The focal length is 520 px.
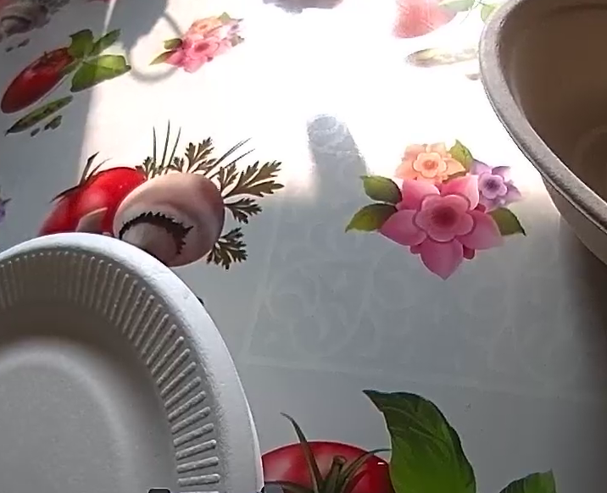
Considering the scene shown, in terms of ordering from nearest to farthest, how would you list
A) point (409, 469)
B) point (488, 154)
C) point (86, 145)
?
point (409, 469)
point (488, 154)
point (86, 145)

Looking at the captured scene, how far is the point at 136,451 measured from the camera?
13.8 cm

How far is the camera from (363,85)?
22.2cm

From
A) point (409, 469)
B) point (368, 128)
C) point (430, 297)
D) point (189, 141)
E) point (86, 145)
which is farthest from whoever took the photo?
point (86, 145)

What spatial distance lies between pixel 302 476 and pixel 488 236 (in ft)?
0.318

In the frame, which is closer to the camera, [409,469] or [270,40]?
[409,469]

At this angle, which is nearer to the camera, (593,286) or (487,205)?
(593,286)

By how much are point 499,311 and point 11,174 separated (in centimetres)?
26.6

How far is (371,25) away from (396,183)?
107 millimetres

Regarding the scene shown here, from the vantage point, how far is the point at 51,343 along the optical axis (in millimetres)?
168

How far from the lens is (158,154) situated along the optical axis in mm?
234

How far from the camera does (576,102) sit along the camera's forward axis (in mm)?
166

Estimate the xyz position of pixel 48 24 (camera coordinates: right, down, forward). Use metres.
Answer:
(-0.208, -0.210, 0.393)

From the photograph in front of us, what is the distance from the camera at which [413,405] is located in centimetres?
14.2

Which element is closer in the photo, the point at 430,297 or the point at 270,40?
the point at 430,297

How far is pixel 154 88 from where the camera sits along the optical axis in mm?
268

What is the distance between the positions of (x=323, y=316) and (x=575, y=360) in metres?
0.080

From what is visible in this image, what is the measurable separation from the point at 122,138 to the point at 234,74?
65 mm

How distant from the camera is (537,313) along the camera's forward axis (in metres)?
0.148

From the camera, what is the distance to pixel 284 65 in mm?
245

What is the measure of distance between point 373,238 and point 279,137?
6.7 cm

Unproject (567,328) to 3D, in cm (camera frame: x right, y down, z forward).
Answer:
(8.1, 2.0, 14.3)

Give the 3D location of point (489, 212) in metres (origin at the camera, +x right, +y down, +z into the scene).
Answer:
(0.064, -0.014, 0.171)
